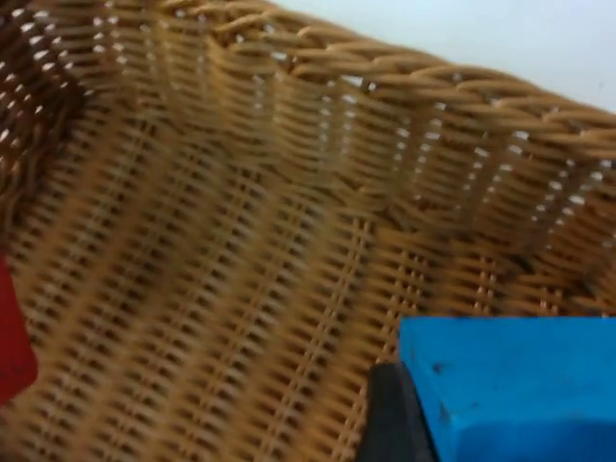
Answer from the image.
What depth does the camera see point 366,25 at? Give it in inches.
Roughly 9.5 in
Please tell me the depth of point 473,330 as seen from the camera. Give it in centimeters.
Roughly 10.5 cm
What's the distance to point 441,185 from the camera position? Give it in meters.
Roughly 0.183 m
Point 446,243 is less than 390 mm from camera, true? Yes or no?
Yes
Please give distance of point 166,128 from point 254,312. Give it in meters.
Roughly 0.079 m
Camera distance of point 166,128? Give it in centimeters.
Roughly 22.5 cm
